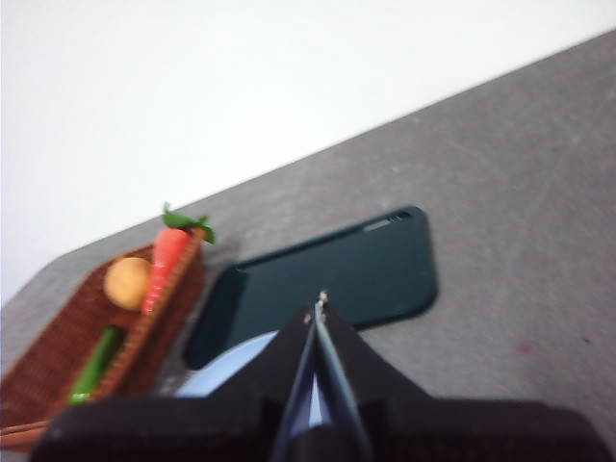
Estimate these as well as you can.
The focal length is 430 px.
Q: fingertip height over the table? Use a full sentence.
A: The fingertips are 17.8 centimeters off the table.
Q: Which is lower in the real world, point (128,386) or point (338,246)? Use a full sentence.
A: The one that's lower is point (338,246).
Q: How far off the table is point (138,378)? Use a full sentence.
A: Relative to the table, the height of point (138,378) is 2.8 centimeters.
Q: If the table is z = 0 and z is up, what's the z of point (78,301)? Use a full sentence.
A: Measured up from the table, point (78,301) is at 5.5 centimeters.
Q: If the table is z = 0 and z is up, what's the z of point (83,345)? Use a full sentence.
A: Point (83,345) is 2.0 centimeters above the table.
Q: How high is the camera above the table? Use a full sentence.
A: The camera is 25.9 centimeters above the table.
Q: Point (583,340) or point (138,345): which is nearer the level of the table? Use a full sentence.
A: Of point (583,340) and point (138,345), point (583,340) is lower.
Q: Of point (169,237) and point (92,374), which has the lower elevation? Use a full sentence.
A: The one that's lower is point (92,374).
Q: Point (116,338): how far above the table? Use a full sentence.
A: Relative to the table, the height of point (116,338) is 2.4 centimeters.
